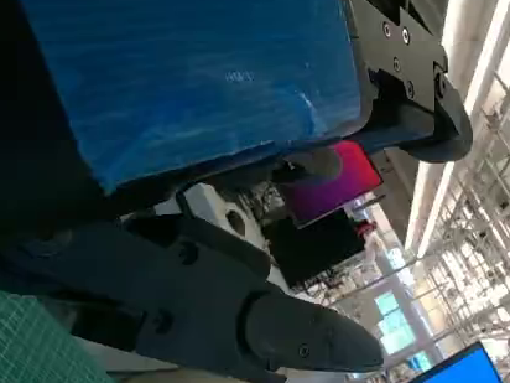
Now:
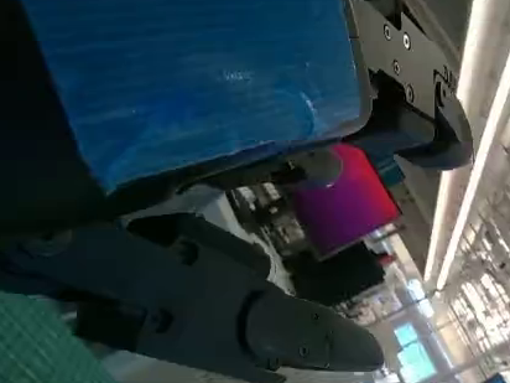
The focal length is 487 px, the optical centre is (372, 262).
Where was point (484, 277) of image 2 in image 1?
[464, 245]
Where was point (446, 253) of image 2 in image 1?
[427, 222]
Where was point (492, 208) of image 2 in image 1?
[472, 177]
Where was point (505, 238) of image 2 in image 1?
[485, 207]
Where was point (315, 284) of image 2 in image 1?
[293, 252]
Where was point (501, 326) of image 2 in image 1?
[481, 295]
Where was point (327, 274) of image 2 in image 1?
[307, 243]
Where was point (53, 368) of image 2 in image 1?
[16, 340]
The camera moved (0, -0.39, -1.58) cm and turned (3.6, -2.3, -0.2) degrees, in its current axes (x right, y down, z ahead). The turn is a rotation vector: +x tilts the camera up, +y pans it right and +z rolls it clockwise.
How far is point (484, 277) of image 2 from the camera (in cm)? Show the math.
Match in image 1: (464, 245)
Lens distortion: small
Corrected for the turn = (464, 245) rotated by (-3.6, 2.3, 0.2) degrees = (484, 276)
Disparity in y = 276 - 277 = -1 px, too small to triangulate
Depth: about 611.9 cm
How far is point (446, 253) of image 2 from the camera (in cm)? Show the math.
Match in image 1: (427, 222)
Lens distortion: small
Corrected for the turn = (427, 222) rotated by (-3.6, 2.3, 0.2) degrees = (447, 253)
Disparity in x = 447 - 446 = 1 px, too small to triangulate
Depth: about 594.8 cm
